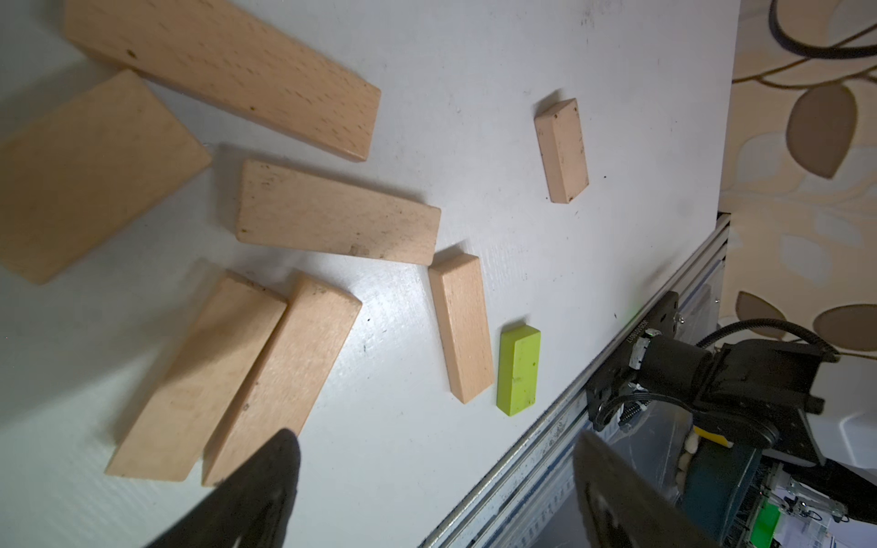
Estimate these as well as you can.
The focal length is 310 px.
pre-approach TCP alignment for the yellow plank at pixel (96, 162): left: 3.9 in, up: 2.9 in
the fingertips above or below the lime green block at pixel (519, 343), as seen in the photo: below
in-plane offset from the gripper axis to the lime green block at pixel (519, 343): right: 2.3 in, down: 2.1 in
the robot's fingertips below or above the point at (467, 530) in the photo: above
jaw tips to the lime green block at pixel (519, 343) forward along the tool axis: 4.4 in
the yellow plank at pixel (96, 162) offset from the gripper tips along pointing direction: 1.2 in
